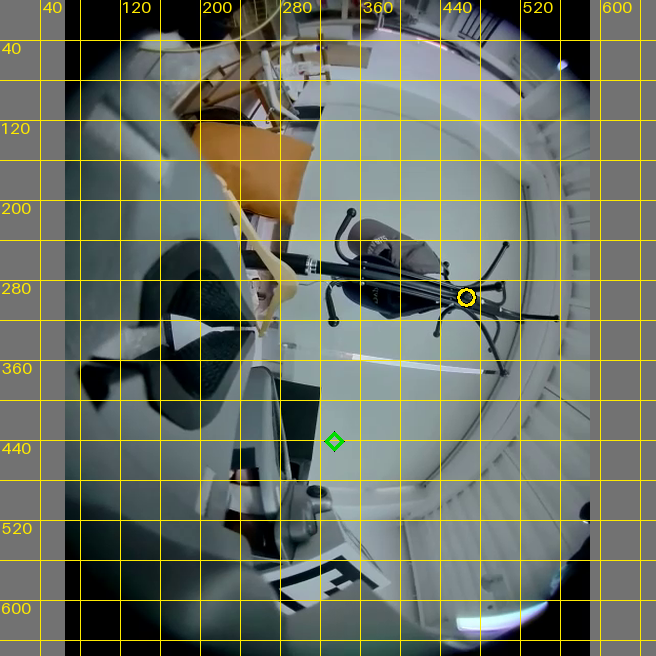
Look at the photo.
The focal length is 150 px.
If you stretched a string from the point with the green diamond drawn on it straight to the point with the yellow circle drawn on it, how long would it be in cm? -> 129 cm.
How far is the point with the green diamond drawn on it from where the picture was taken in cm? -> 109 cm.
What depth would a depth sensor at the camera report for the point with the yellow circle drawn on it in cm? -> 32 cm.
